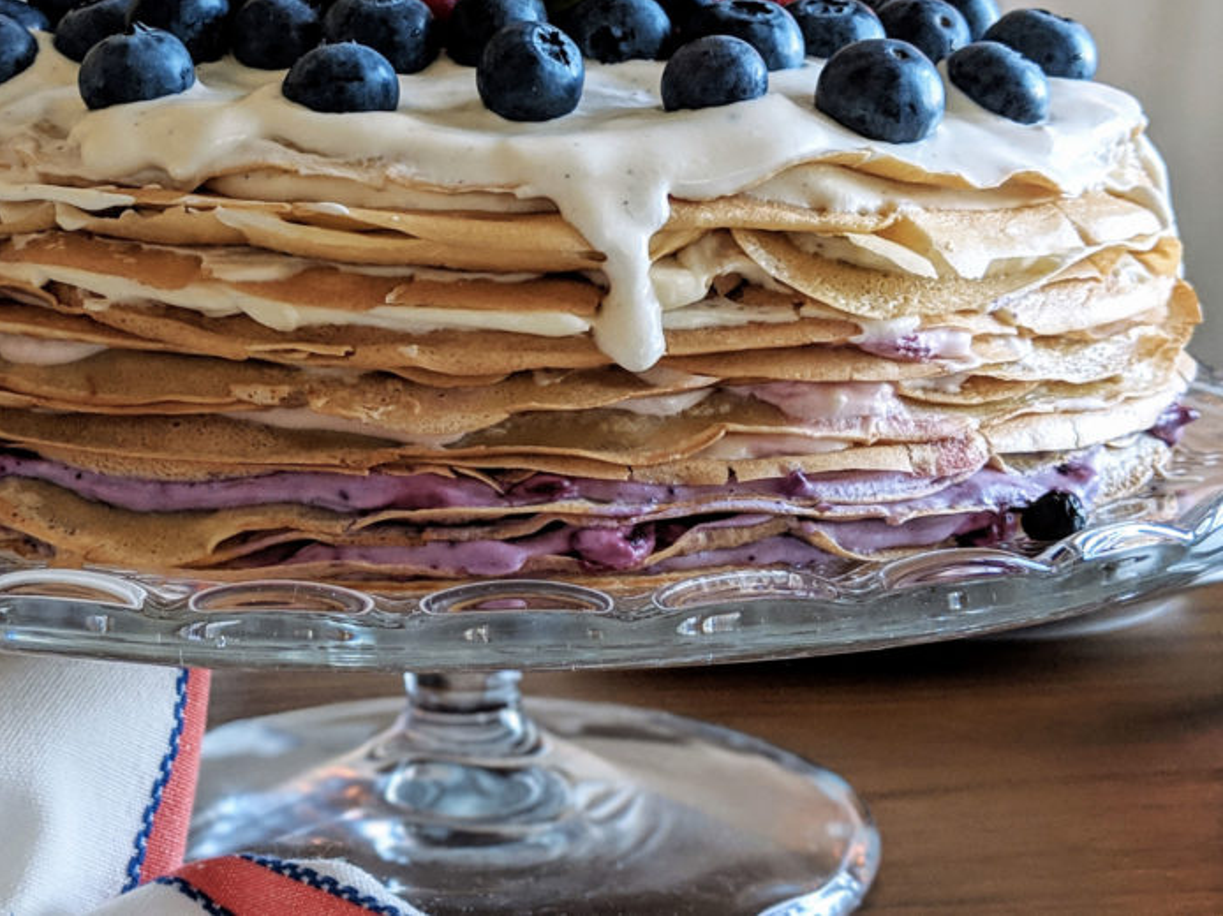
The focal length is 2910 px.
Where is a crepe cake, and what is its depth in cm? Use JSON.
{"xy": [480, 323], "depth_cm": 38.3}
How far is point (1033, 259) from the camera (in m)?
0.404
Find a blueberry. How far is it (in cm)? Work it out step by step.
Pixel: (882, 90)
Endpoints: (818, 76), (943, 106)
Size in pixels = sqrt((943 - 818)^2 + (106 - 76)^2) = 129 px
Actual size: about 1.8 cm
Distance from the camera = focal length * actual size / size in pixels = 2910 * 1.8 / 129 = 40.6 cm
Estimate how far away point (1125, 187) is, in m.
0.424
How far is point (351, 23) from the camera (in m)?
0.412
